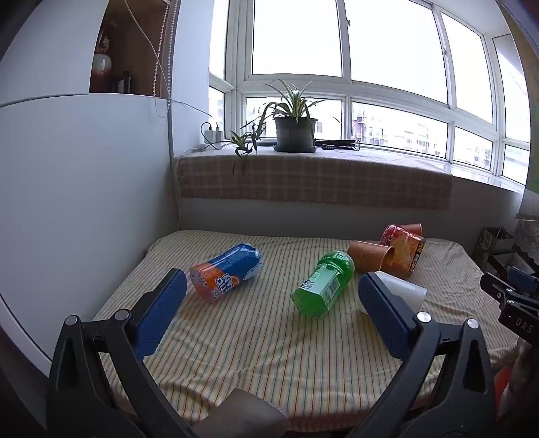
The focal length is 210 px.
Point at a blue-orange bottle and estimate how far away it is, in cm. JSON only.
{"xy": [227, 271], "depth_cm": 31.1}
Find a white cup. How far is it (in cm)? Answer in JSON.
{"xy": [404, 291], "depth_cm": 22.7}
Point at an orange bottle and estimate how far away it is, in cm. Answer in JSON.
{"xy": [402, 249], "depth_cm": 34.6}
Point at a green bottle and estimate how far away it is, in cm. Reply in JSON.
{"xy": [323, 285], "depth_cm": 27.4}
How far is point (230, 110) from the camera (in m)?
1.150
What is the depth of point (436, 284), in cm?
30.7
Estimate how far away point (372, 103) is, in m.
1.065
